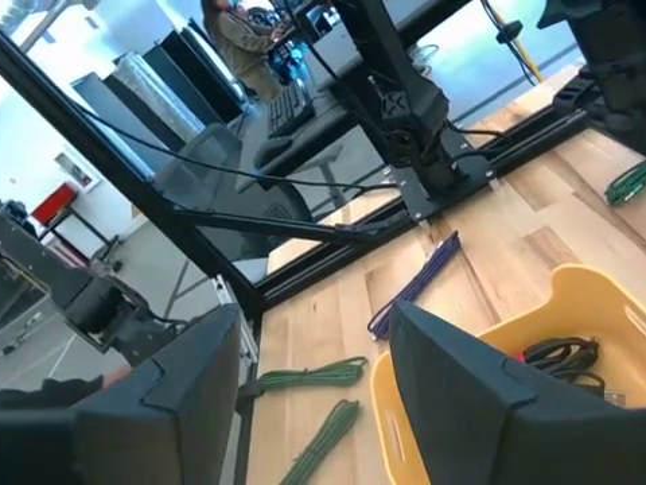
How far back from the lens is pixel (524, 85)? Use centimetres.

~247.4cm

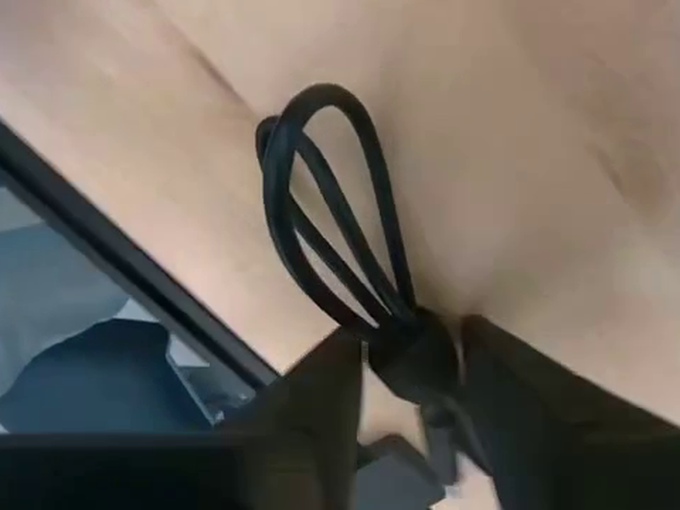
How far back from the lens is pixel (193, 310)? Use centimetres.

~12.5cm

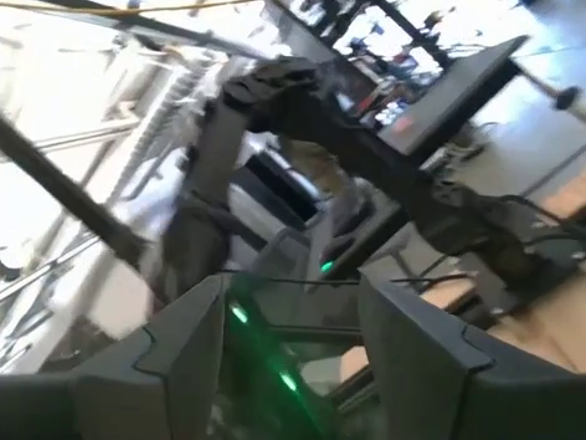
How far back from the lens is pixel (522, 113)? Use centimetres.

~335.3cm

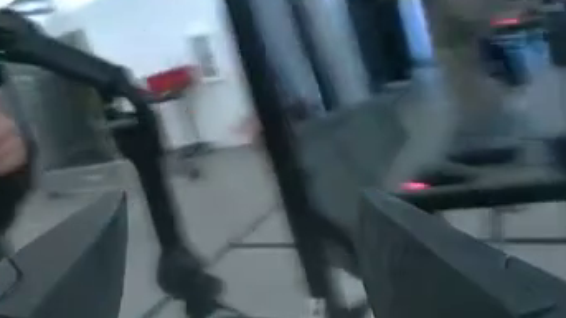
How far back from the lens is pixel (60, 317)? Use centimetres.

~6.3cm

